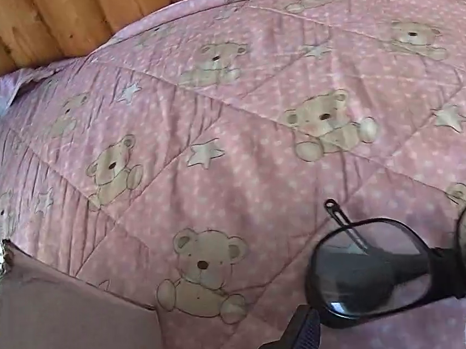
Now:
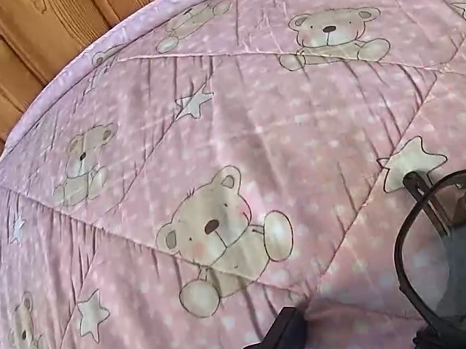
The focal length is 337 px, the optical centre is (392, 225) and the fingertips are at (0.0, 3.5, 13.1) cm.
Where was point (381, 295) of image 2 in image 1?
[422, 172]
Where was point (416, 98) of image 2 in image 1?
[458, 85]
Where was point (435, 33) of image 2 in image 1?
out of view
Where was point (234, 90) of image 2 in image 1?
[347, 51]
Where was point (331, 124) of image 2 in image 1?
[408, 85]
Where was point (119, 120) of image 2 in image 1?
[252, 44]
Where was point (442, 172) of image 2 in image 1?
[465, 125]
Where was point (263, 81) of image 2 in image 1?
[367, 52]
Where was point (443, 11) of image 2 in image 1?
out of view
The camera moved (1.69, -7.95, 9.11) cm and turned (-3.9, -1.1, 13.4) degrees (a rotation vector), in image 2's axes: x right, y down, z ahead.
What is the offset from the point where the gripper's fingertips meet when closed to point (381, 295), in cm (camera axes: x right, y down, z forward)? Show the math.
In image 1: (422, 172)
Lens distortion: small
With the camera's turn undone = (422, 172) rotated by (3.9, 1.1, -13.4) degrees = (413, 142)
Parallax in y = 142 - 295 = -153 px
Pixels from centre = 142 - 225 = -83 px
Depth = (focal length × move down - pixels from centre × move ahead) / parallax = (337 × (-7.95) - (-83) × 9.11) / (-153) = (-2679.15 - (-756.13)) / (-153) = -1923.02 / (-153) = 12.6 cm
Right of the camera = (x - centre x) × depth / focal length = (381 - 392) × 12.6 / 337 = -0.4 cm
Down from the camera = (y - centre y) × depth / focal length = (295 - 225) × 12.6 / 337 = 2.6 cm
From the fingertips = (right, down, depth) - fingertips = (-0.4, 2.6, 12.6) - (0.0, 3.5, 13.1) = (-0.4, -0.9, -0.5) cm
Between the fingers? yes
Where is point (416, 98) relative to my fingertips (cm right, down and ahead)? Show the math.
In image 1: (458, 85)
Lens distortion: too large to triangulate
Depth by eye ≈ 15.2 cm
Right of the camera ≈ 1.2 cm
Down from the camera ≈ -6.0 cm
From the fingertips = (right, down, depth) - fingertips = (1.2, -6.0, 15.2) - (0.0, 3.5, 13.1) = (1.2, -9.5, 2.1) cm
Between the fingers? no
